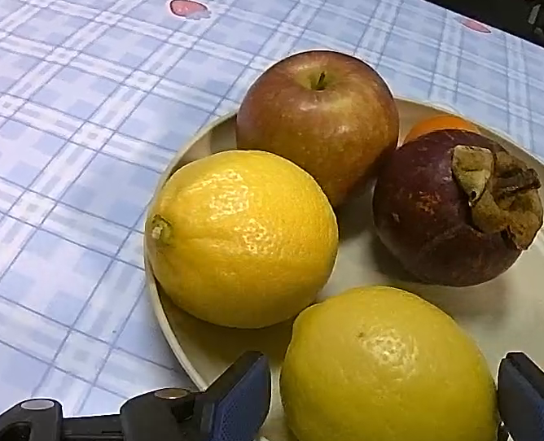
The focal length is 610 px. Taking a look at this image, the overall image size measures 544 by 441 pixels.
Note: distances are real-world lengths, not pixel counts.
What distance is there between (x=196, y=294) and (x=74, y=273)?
0.072 m

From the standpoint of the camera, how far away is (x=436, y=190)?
0.195 m

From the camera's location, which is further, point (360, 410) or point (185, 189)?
point (185, 189)

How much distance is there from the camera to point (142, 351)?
0.203 metres

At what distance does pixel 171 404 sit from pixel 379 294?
0.223 ft

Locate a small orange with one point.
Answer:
(445, 123)

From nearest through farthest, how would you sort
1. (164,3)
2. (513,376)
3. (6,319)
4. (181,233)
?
(513,376) → (181,233) → (6,319) → (164,3)

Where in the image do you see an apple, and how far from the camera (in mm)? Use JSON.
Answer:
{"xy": [318, 125], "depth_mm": 211}

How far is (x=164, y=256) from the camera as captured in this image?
0.563 feet

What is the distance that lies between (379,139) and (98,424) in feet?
0.496

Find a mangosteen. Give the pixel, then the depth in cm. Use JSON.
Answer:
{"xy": [458, 216], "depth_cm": 19.2}

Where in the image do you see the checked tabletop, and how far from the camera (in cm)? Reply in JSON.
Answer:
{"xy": [9, 177], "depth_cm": 24.7}

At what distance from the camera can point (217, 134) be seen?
246 mm

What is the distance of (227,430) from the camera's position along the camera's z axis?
0.356 feet

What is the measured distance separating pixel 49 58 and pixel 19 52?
0.067 feet

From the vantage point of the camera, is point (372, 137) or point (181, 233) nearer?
point (181, 233)

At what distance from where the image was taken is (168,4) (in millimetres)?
372

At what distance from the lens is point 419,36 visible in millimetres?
406

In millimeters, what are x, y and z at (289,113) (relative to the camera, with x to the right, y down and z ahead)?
(6, -38, 213)

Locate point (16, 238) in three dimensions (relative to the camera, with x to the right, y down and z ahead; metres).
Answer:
(-0.102, 0.007, 0.226)

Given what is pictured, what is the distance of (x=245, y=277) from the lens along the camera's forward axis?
0.552ft
